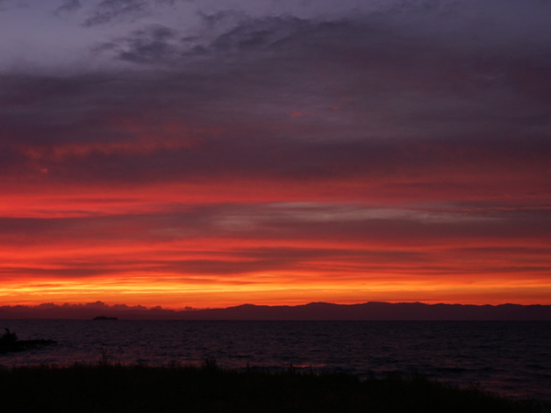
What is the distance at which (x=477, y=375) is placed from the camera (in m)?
35.3

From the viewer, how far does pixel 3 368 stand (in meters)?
18.2

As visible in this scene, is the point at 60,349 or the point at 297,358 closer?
the point at 297,358

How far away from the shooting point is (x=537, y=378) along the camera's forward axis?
3493 cm

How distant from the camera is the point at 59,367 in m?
19.2

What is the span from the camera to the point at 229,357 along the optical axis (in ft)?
154

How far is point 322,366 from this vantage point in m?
38.6

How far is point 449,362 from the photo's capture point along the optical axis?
44781mm

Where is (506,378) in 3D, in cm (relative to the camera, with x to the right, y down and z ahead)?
(1378, 1028, 3496)

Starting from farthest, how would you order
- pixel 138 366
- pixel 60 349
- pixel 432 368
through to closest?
1. pixel 60 349
2. pixel 432 368
3. pixel 138 366

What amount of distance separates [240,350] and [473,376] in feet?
91.3

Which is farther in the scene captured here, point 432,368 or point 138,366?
point 432,368

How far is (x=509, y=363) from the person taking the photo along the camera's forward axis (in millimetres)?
45409

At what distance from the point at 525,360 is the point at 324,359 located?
54.3 feet

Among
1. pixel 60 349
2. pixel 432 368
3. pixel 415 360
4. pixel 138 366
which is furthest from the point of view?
pixel 60 349

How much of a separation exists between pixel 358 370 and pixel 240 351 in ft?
75.8

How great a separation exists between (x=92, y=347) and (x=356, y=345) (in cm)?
3103

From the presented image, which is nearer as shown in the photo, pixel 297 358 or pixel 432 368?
pixel 432 368

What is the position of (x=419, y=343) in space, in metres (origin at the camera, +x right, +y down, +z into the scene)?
(19.00, 18.10, 76.48)

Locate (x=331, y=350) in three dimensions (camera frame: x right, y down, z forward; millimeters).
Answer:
(5659, 14809, 58841)

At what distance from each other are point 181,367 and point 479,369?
25.2 metres

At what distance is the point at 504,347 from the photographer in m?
66.5

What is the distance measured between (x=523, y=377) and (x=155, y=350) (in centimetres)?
3433
